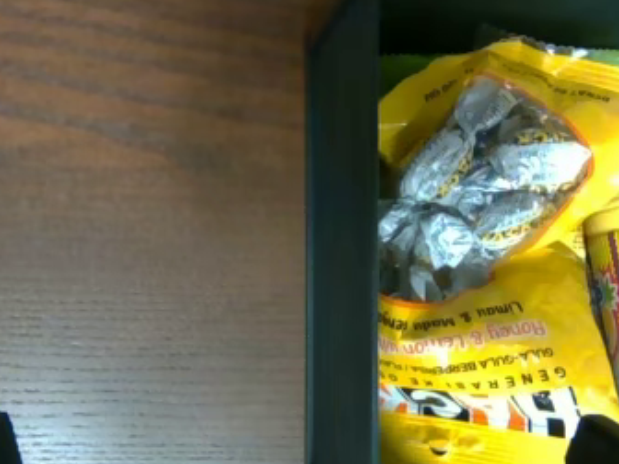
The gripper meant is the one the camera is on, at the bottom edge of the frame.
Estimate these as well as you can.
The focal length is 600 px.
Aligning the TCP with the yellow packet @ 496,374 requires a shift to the right.
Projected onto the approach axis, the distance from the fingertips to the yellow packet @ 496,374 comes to 7.2 cm.
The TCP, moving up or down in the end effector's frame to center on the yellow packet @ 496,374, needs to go 4.4 cm down.
